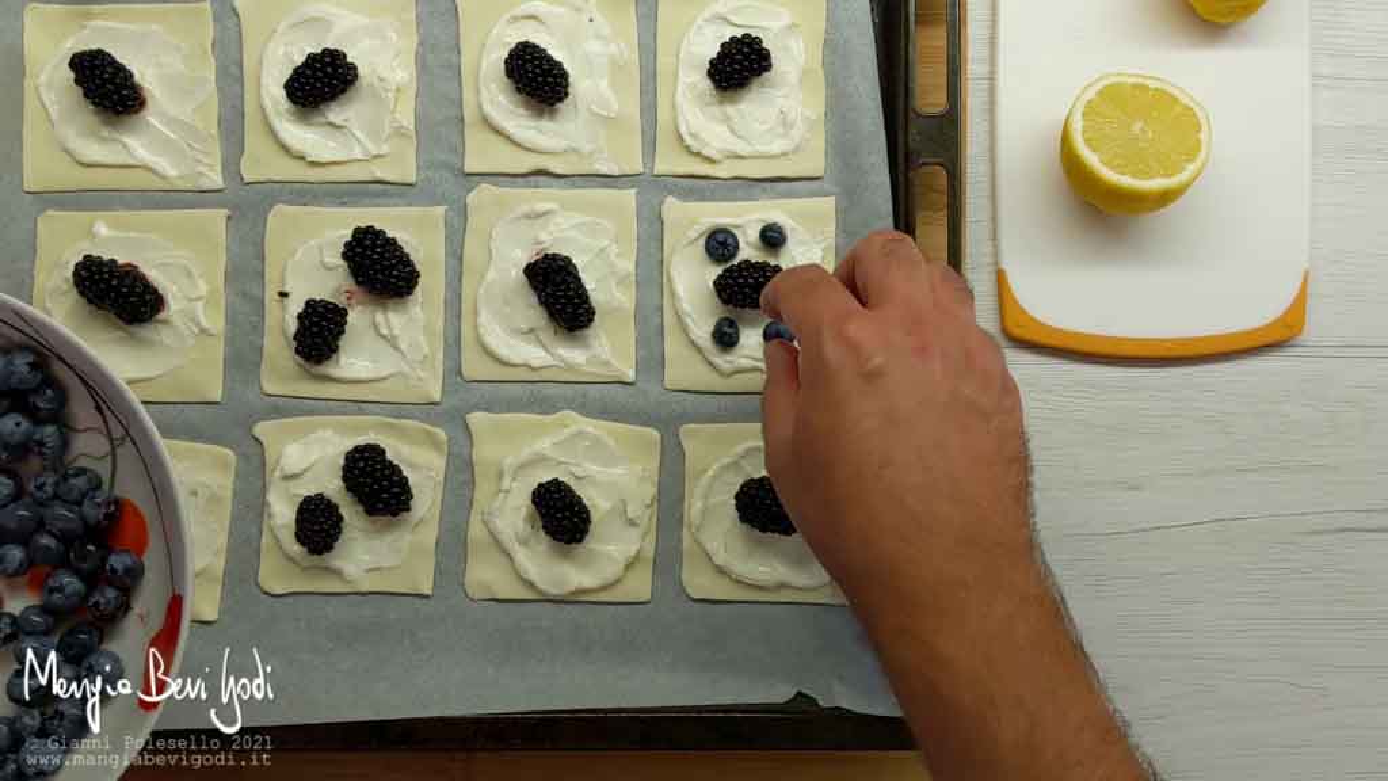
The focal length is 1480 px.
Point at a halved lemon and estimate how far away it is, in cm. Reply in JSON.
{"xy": [1135, 144], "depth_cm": 57.8}
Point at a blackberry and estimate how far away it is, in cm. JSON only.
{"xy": [117, 289], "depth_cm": 58.0}
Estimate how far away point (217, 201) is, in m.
0.614
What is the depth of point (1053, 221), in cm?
60.8
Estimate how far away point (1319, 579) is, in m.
0.606
